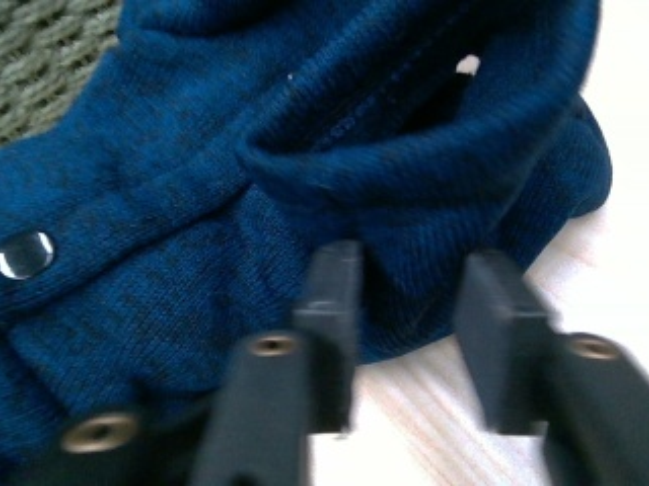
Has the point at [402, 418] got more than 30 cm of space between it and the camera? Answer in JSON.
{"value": false}
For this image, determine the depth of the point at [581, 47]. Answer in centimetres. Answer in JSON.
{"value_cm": 7.2}
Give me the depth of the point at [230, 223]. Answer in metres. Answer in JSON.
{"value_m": 0.114}
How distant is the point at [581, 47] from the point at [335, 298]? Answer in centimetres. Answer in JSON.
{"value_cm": 6.1}
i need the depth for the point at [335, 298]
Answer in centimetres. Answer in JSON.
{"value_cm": 7.7}
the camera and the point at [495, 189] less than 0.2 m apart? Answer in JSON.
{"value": true}
